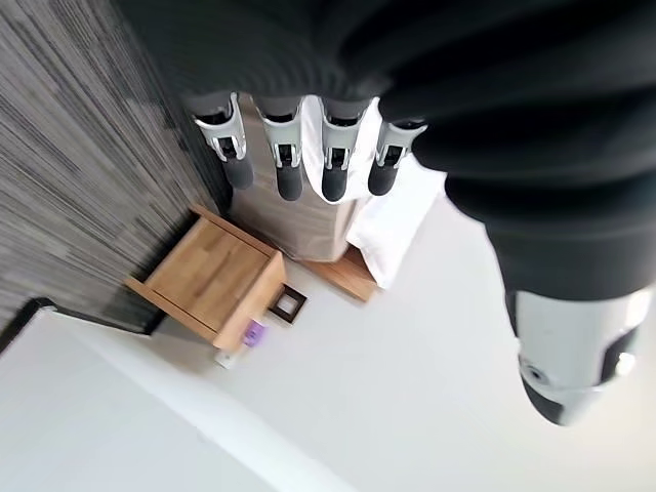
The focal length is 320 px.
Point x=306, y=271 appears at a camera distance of 57 inches.
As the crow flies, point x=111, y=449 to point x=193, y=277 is 21 inches.
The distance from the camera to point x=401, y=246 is 56 inches.
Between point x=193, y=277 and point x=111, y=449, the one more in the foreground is point x=111, y=449.
